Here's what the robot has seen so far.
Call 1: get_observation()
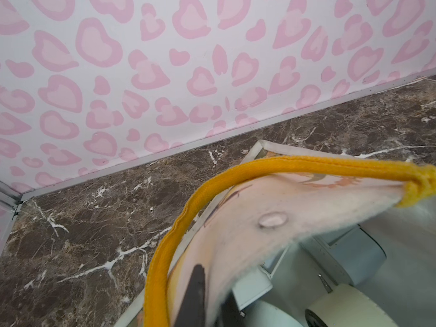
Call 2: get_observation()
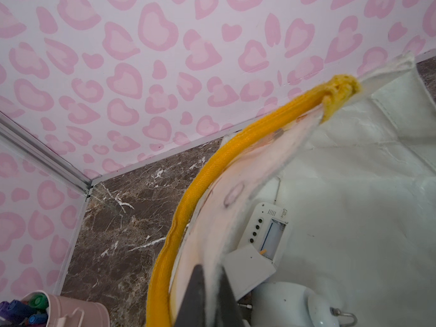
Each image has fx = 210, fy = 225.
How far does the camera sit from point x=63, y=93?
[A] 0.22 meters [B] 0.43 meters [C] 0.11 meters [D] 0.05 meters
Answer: B
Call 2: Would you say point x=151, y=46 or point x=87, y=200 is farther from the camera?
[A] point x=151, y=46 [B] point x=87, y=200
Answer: B
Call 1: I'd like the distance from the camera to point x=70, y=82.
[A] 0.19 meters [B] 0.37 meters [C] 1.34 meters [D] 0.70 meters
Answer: B
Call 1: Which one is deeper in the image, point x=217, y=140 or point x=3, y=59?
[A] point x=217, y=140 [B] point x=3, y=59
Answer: A
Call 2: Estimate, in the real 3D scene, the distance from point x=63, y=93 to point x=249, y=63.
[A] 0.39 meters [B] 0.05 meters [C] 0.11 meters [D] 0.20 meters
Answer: A
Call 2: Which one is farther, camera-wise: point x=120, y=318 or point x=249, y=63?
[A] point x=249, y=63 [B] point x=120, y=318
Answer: A
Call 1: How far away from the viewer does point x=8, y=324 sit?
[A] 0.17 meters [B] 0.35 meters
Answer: B
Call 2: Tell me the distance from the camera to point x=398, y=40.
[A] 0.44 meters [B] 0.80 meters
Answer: A
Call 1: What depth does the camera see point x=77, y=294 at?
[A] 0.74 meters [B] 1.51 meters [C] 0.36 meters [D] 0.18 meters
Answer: C
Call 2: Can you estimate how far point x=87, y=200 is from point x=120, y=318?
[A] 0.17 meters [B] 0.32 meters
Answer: B
